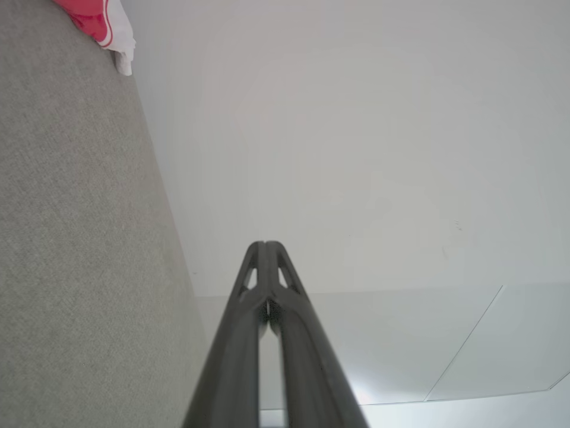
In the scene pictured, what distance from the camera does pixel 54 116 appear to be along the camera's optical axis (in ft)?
0.611

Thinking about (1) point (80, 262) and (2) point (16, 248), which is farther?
(1) point (80, 262)

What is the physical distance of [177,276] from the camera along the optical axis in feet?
1.477

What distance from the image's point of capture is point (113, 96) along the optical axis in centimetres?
26.8

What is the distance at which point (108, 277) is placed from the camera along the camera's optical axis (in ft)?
0.811

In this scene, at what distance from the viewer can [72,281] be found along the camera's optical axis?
0.656 ft

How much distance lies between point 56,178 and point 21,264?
0.061 metres

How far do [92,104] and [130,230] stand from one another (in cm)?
12.4

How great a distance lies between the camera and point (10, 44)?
0.150 metres

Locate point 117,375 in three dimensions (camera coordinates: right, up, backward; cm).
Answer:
(-15.4, -14.8, -25.9)

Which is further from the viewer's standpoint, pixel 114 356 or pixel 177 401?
pixel 177 401

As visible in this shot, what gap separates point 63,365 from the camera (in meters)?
0.192

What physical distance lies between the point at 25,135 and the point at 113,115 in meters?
0.115

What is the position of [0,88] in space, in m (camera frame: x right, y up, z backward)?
(-0.157, 0.069, -0.145)

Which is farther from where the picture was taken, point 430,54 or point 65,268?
point 430,54

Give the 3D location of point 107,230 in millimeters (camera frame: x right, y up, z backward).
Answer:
(-156, -14, -247)

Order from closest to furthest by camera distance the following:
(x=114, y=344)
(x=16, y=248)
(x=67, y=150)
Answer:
1. (x=16, y=248)
2. (x=67, y=150)
3. (x=114, y=344)

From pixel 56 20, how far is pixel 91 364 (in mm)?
260

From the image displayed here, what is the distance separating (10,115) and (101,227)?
110mm

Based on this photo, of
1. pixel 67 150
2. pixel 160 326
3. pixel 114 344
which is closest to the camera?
pixel 67 150

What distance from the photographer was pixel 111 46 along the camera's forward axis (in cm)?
25.9

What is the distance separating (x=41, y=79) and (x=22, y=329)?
0.156 meters

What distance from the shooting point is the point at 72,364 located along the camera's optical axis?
201 millimetres
